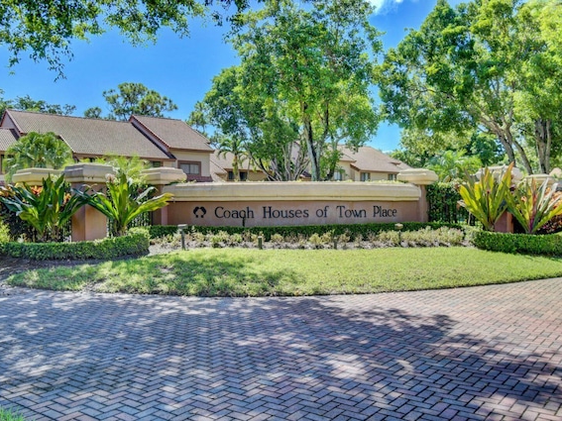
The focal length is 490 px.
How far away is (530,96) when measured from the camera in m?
21.3

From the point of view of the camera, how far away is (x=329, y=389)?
435cm

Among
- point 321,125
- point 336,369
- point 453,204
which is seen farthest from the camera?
point 321,125

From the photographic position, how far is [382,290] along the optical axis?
8.75 m

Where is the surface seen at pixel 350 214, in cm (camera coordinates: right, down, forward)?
(228, 13, 1612)

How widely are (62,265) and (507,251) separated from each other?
36.9 ft

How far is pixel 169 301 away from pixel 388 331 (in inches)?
145

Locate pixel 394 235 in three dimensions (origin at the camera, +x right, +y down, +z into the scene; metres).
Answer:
(3.41, 0.74, 14.66)

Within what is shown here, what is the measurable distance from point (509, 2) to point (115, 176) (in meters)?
19.5

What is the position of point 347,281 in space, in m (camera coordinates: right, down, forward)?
(1.24, 1.34, 9.15)

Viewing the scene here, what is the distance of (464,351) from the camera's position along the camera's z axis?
544 cm

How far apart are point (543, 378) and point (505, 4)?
22183 millimetres

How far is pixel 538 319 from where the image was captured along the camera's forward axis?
6.85 metres

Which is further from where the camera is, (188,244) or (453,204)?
(453,204)

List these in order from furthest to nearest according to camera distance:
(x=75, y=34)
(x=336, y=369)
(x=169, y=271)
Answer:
(x=75, y=34)
(x=169, y=271)
(x=336, y=369)

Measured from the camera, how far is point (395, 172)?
178 feet

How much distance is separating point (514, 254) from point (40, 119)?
34.7m

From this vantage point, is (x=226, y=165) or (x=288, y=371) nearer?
(x=288, y=371)

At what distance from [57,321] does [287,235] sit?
8719 millimetres

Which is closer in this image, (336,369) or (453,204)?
(336,369)

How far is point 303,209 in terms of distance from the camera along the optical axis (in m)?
15.7

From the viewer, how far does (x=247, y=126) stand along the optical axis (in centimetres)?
3738

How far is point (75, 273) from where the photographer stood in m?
9.67
